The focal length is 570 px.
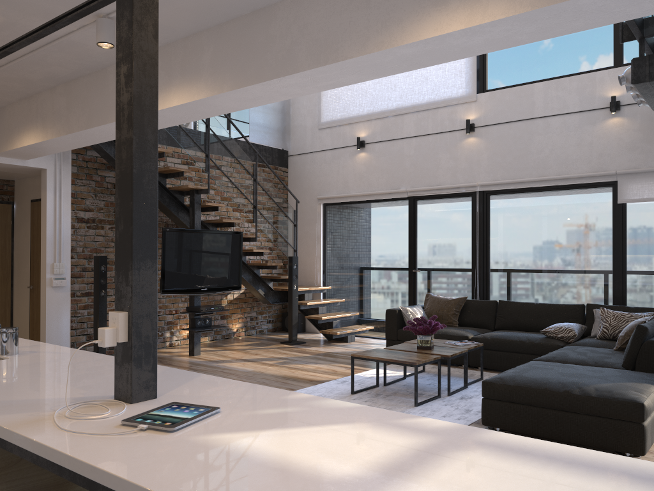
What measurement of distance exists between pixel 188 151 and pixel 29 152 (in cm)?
164

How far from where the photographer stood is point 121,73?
1870mm

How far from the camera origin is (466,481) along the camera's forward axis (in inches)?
46.9

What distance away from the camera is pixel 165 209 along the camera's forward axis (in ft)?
22.6

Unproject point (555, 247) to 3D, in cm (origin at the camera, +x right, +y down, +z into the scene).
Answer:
(274, -9, 677)

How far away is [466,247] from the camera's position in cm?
747

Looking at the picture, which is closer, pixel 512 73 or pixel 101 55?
pixel 101 55

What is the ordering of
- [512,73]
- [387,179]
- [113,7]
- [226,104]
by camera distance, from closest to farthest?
1. [113,7]
2. [226,104]
3. [512,73]
4. [387,179]

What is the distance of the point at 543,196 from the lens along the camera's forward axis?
6.87 meters

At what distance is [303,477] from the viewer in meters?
1.22

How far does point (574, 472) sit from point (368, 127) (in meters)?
7.48

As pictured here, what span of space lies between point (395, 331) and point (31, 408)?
5.17m

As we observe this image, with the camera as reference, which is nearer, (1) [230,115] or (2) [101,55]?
(2) [101,55]

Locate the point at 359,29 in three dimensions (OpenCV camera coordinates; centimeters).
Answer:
(17, -116, 293)

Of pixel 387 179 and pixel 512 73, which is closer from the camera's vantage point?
pixel 512 73

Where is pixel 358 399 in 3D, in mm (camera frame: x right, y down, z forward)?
(263, 1206, 4712)

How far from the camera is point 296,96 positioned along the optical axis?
367cm

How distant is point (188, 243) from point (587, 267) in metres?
4.63

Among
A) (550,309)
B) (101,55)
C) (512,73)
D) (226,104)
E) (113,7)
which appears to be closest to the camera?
(113,7)

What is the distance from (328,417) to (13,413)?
0.95m

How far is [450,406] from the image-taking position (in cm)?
447

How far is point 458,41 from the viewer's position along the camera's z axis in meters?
2.72

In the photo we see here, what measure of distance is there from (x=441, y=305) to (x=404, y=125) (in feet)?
8.81
